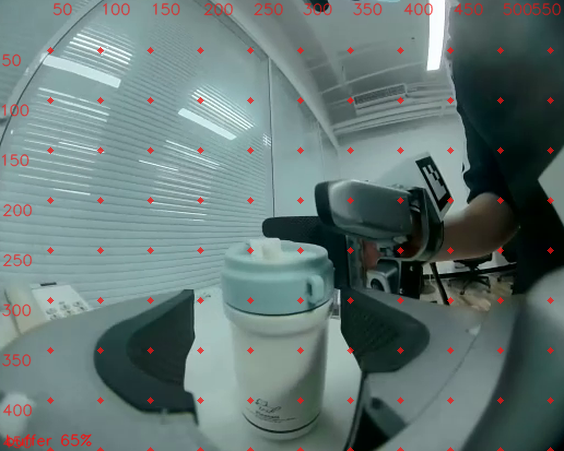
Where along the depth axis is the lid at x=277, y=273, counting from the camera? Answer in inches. Around 3.6 inches
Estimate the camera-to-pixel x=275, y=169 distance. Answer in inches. Around 38.9 inches
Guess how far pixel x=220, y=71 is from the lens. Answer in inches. Around 23.8 inches
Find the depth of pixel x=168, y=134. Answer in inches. Around 17.3 inches
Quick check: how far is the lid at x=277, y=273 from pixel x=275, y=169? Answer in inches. Around 38.3 inches
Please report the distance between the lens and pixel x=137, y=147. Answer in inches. Around 13.9 inches
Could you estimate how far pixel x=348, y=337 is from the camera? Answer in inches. Around 3.1 inches
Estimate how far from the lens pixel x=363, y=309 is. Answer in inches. Around 2.7 inches
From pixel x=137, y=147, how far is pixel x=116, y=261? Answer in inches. Around 13.3 inches
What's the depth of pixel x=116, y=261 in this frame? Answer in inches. Around 12.5 inches
